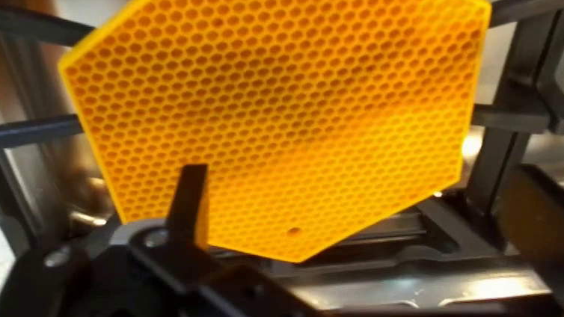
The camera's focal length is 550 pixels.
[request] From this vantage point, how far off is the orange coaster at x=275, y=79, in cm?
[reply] 22 cm
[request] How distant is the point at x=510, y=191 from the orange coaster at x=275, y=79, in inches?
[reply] 4 in
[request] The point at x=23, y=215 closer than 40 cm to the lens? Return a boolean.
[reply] true
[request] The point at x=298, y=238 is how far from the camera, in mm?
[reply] 285 mm
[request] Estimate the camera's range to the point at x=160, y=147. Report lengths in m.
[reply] 0.23 m
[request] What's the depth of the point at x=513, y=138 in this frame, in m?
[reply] 0.30 m
